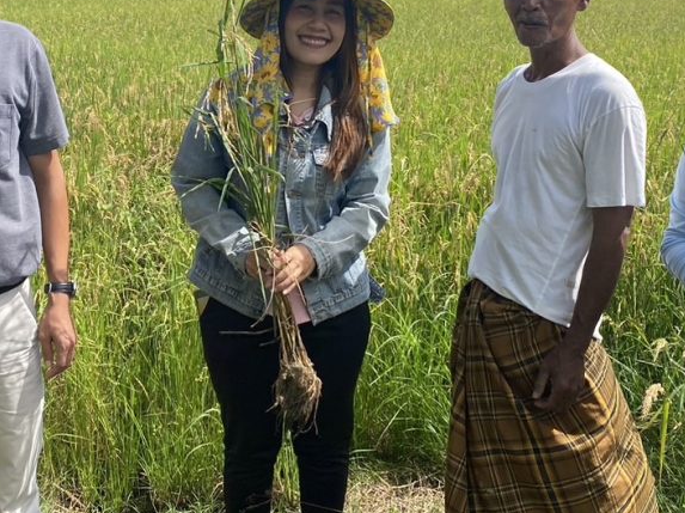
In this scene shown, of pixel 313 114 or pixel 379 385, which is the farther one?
pixel 379 385

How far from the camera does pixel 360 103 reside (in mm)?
2393

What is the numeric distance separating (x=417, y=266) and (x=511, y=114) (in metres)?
1.64

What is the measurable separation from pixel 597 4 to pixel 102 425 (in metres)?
24.4

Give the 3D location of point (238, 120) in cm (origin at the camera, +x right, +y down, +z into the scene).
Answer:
(-26, -35, 225)

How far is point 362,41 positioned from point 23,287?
1108mm

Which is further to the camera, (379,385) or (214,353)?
(379,385)

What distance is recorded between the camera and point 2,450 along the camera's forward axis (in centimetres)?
235

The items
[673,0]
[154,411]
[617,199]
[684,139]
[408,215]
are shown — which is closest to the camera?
[617,199]

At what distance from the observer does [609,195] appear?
6.89ft

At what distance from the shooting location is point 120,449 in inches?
128

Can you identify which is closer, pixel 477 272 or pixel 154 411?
pixel 477 272

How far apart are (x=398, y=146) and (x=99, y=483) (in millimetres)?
3142

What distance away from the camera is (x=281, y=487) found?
10.5ft

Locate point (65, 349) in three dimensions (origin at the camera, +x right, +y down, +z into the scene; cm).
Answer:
(-74, 24, 242)

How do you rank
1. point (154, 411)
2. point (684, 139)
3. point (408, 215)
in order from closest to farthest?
point (154, 411), point (408, 215), point (684, 139)

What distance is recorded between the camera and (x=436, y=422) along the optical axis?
345cm

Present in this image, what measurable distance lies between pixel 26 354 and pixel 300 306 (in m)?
0.71

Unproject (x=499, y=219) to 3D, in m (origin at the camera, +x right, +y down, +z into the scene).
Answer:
(0.40, -0.10, 2.32)

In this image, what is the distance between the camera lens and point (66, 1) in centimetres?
2449

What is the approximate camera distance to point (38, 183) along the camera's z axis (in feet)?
7.80

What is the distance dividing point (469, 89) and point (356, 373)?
7195 mm

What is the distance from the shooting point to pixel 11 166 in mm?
2221
